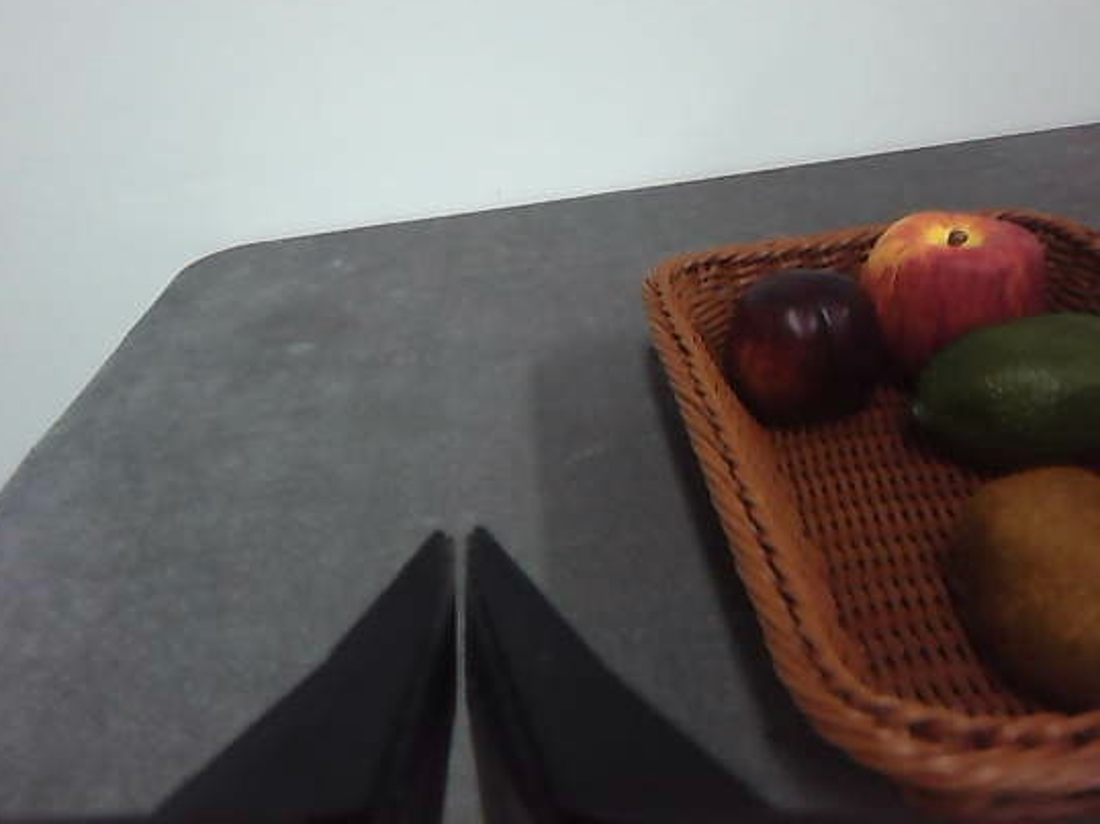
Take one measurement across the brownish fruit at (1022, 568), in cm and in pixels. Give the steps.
True span ≈ 6.2 cm
Opposite edges: (1022, 473), (1022, 692)
Span in the image = 692 - 473 = 219 px
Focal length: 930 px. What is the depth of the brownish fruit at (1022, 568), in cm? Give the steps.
Distance = focal length × true span / span in the image = 930 × 6.2 / 219 = 26.3 cm
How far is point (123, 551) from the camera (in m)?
0.412
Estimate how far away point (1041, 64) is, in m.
0.695
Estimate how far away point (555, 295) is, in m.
0.589
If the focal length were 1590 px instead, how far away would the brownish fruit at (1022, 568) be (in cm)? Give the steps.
Distance = focal length × true span / span in the image = 1590 × 6.2 / 219 = 45.0 cm
